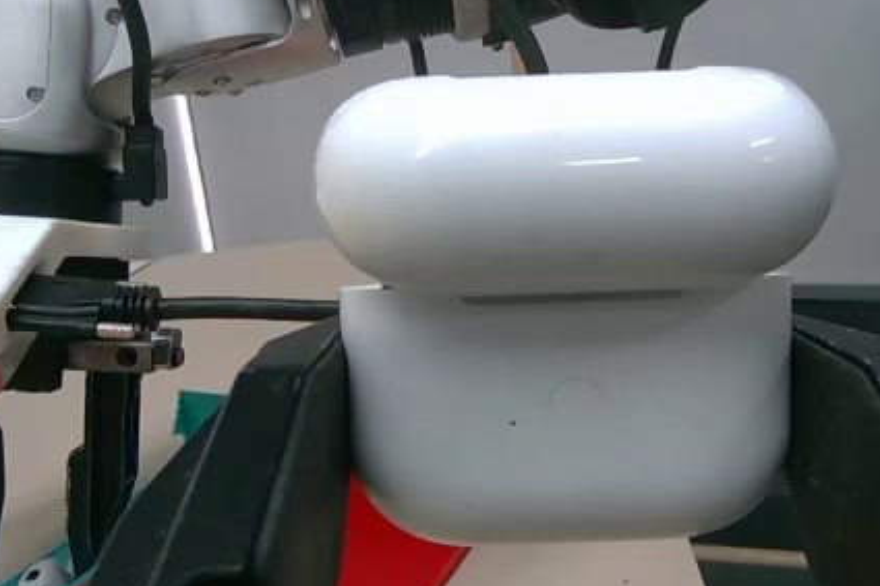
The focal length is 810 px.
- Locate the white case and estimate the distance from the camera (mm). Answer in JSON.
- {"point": [570, 340], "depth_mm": 84}
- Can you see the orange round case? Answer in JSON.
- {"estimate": false}
